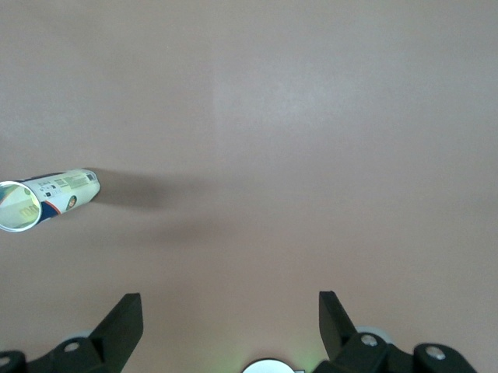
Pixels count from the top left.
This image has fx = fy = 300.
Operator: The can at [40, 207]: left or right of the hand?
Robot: Left, that's it.
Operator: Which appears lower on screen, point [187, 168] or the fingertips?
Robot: In the image, the fingertips appear lower than point [187, 168].
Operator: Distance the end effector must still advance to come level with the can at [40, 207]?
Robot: 281 mm ahead.
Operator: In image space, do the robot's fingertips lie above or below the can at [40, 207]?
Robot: In the frame, the robot's fingertips are below the can at [40, 207].
